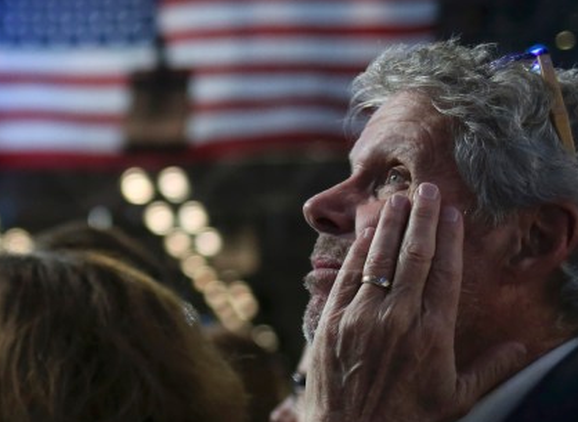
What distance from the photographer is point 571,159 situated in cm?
240

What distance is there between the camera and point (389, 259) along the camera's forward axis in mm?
2225

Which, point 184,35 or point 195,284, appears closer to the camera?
point 184,35

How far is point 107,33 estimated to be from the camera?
13740 mm

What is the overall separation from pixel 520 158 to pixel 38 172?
17.5m

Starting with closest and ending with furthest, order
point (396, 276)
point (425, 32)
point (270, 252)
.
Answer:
point (396, 276) → point (425, 32) → point (270, 252)

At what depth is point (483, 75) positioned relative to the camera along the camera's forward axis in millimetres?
2498

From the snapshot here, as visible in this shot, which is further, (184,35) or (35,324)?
(184,35)

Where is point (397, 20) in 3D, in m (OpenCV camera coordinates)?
(0.83, -1.46, 11.24)

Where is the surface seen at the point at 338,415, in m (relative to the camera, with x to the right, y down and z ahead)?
(0.07, 0.30, 2.18)

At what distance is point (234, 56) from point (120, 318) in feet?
28.9

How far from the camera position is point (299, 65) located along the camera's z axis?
11641 mm

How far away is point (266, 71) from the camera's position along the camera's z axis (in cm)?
1180

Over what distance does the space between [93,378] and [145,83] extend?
500 inches

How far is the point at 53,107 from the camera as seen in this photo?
42.3ft

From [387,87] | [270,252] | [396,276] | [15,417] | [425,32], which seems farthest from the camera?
[270,252]

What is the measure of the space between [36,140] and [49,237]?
30.3ft

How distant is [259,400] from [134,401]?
1.70 metres

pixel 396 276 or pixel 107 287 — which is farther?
pixel 107 287

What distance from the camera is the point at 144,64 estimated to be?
1322 cm

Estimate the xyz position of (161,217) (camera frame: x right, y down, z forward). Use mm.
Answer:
(-1861, 101, 21328)

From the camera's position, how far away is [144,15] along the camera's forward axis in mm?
14004

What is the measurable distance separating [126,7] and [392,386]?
12.2 metres
